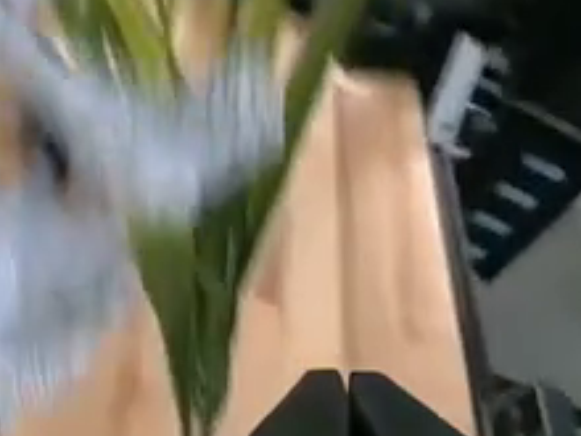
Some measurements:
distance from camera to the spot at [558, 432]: 46.8 centimetres.
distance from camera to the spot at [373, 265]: 58.9 centimetres.
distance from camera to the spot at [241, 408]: 44.3 centimetres.
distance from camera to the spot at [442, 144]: 75.7 centimetres.
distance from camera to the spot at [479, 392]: 54.6 centimetres.
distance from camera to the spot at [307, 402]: 9.2 centimetres.
